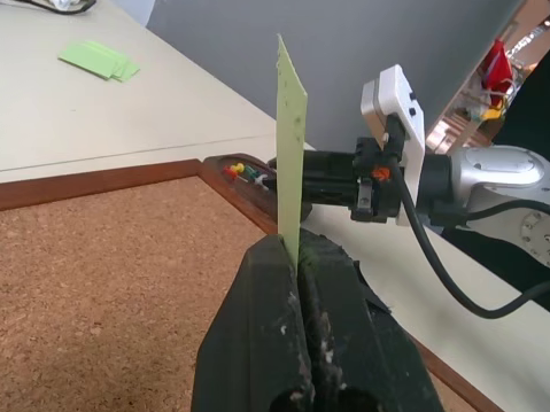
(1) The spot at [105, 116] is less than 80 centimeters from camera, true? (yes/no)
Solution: Yes
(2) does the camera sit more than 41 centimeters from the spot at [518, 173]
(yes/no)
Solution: No
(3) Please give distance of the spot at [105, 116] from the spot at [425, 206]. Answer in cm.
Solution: ~26.6 centimeters
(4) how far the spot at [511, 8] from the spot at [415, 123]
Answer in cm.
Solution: ~80.8 centimeters
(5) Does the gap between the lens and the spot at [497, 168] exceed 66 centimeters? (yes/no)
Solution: No
